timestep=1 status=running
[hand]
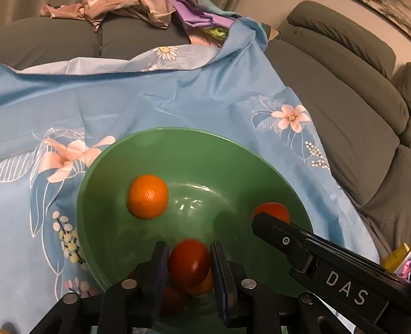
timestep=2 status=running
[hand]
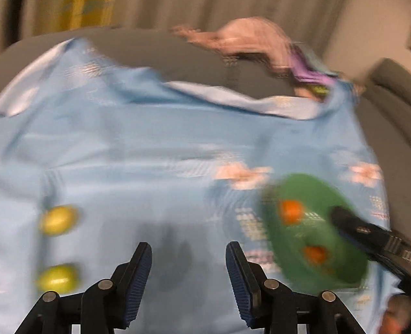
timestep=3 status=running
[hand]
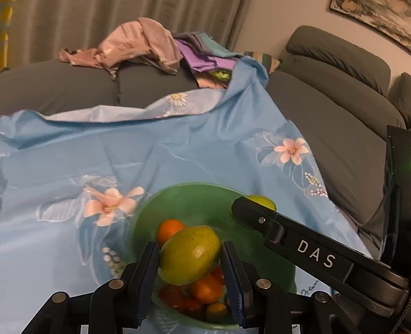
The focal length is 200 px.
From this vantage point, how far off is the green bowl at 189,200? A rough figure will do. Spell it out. Twenty-nine centimetres.
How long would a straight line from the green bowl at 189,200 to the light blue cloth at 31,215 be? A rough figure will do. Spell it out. Twenty-five centimetres.
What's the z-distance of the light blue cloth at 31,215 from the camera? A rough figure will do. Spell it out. Twenty centimetres.
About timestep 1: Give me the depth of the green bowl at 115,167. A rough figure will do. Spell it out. Seventeen centimetres.
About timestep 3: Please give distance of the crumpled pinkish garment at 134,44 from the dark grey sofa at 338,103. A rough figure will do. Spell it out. Eighty centimetres.
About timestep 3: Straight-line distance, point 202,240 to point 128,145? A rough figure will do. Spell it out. Forty centimetres.
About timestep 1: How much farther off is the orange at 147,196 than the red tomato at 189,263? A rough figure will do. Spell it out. Eight centimetres.
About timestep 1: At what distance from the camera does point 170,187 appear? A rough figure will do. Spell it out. Twenty-three centimetres.
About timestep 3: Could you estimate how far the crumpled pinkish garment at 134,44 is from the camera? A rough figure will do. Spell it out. Forty-seven centimetres.
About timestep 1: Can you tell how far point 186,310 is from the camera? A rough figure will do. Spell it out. Thirteen centimetres.
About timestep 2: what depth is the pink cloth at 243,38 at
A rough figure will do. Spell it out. Fifty-three centimetres.
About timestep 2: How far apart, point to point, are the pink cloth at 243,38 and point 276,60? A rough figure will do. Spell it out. Twelve centimetres.
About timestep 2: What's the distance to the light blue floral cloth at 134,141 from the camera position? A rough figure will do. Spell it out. Thirty-six centimetres.
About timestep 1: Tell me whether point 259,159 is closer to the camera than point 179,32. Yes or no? Yes.
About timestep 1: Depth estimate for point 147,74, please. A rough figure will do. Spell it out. Forty-seven centimetres.
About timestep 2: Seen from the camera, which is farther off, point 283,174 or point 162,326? Point 283,174.
